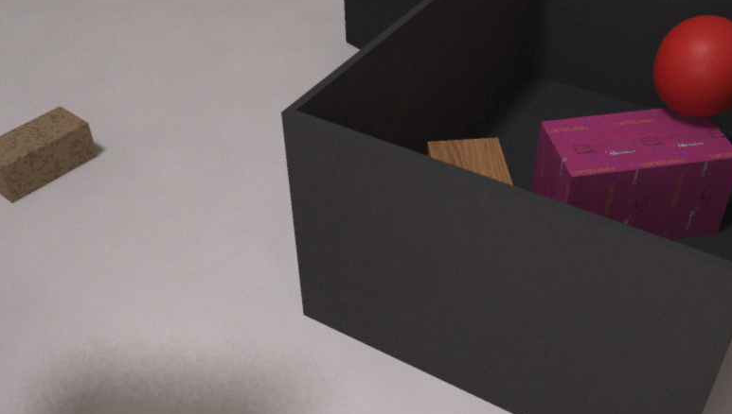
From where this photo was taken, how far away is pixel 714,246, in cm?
62.8 cm
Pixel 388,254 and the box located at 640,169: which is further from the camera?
The box located at 640,169
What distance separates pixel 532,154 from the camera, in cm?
72.2 cm
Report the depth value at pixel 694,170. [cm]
59.2 cm
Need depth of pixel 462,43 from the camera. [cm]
65.3 cm
